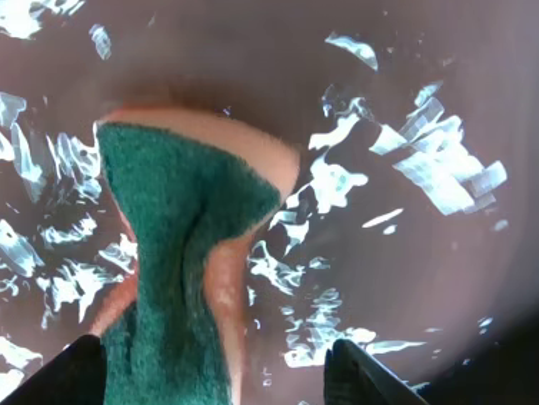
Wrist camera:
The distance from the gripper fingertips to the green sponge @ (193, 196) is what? It's 3.8 centimetres.
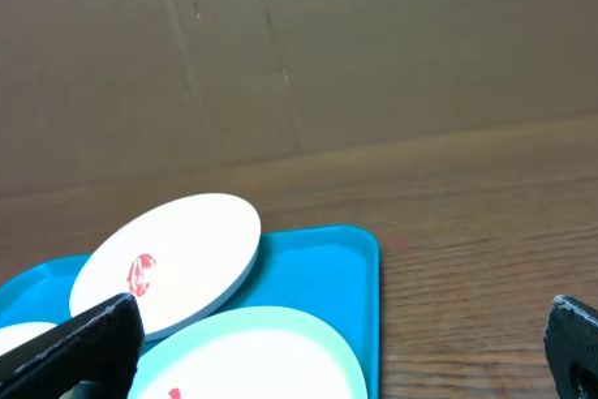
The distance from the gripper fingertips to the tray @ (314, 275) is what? It's 30.1 centimetres.
